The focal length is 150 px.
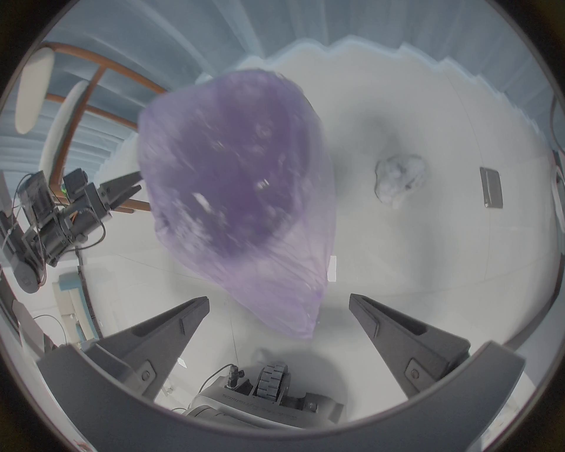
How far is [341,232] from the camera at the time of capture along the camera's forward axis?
0.335 metres

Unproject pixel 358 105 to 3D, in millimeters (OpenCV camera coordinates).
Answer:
(203, -320, 309)

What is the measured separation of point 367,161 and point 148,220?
82.5 cm

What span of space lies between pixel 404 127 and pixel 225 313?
0.740 metres

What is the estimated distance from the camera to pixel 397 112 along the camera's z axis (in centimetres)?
28.0

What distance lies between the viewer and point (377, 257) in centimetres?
31.1

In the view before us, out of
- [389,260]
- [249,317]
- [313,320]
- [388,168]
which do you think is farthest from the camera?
[249,317]

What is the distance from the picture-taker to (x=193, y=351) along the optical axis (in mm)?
494

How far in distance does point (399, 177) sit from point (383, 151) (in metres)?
0.100

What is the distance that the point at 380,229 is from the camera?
1.014ft

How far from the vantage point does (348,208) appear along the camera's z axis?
32.9 centimetres

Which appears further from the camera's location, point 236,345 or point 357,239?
point 236,345

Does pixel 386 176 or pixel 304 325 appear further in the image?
pixel 304 325

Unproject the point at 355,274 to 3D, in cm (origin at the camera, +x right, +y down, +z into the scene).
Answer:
(17.3, 11.1, 32.5)

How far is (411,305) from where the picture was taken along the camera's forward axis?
0.282 metres

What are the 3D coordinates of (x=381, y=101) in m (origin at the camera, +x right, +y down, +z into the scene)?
(0.270, -0.338, 0.289)

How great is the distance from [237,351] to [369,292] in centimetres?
46.7

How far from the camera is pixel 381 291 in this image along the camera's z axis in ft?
1.006

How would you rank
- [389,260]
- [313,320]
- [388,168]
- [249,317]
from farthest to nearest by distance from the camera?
1. [249,317]
2. [313,320]
3. [389,260]
4. [388,168]

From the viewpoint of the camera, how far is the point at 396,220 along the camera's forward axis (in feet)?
0.977

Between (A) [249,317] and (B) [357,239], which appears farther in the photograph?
(A) [249,317]

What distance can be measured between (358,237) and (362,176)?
140mm

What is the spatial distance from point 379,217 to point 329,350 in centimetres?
37.6
